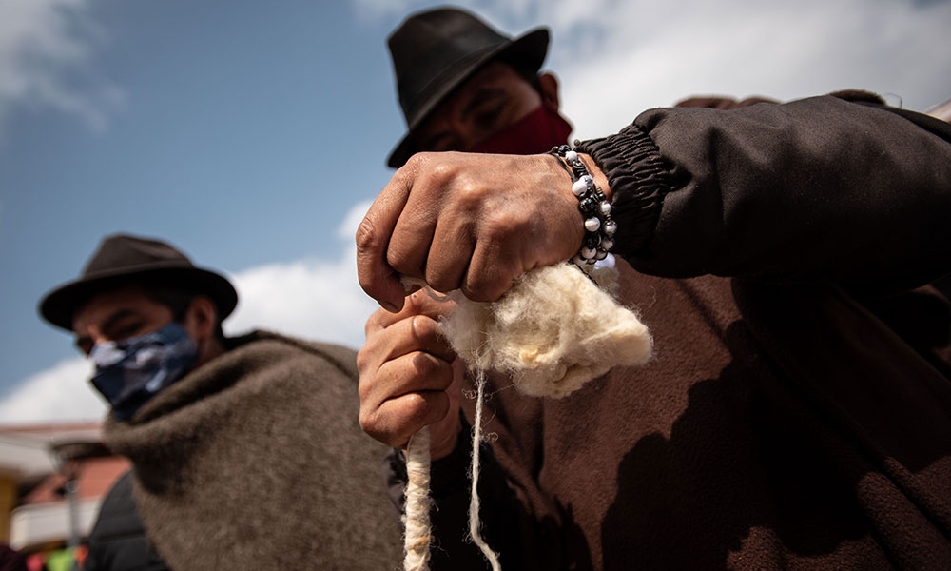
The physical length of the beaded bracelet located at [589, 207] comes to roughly 2.8 inches.
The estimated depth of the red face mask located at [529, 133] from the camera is 28.1 inches.
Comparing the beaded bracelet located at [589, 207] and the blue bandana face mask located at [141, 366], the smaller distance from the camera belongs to the beaded bracelet.
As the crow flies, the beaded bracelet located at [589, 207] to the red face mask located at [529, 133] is 14.3 inches.
